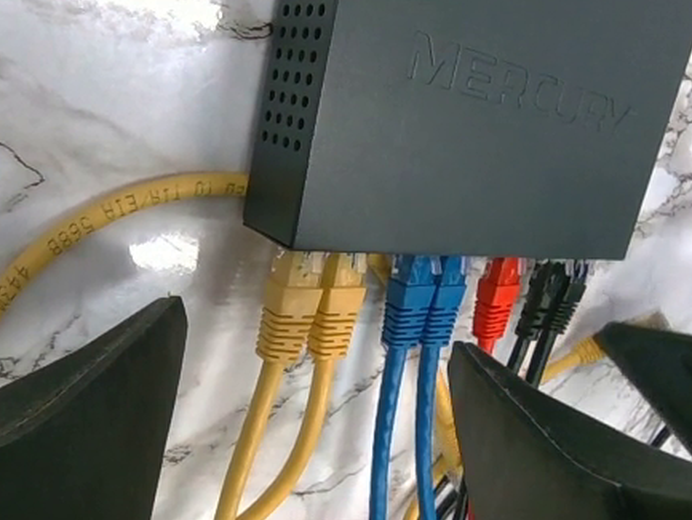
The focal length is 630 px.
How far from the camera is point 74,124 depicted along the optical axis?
138 millimetres

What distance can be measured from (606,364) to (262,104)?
0.263 meters

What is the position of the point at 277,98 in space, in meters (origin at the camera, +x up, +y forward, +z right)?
(0.040, 0.155, -0.017)

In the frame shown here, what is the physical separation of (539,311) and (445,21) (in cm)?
12.8

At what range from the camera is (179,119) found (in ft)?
0.499

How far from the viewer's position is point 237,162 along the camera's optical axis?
0.165 meters

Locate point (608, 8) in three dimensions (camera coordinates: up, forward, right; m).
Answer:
(0.076, 0.192, 0.080)

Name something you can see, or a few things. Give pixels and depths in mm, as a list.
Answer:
- seated blue plugs (422, 306): 194 mm

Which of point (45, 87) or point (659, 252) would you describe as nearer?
point (45, 87)

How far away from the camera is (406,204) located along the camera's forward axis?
16.7 centimetres

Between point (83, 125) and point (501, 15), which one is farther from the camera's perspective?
point (501, 15)

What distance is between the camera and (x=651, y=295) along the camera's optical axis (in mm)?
344

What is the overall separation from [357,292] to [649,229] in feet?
0.680

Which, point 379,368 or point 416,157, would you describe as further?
point 379,368

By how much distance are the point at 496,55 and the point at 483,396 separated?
9.8cm

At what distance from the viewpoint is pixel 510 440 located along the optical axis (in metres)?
0.098

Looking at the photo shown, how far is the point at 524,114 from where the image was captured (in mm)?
184

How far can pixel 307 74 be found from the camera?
145mm
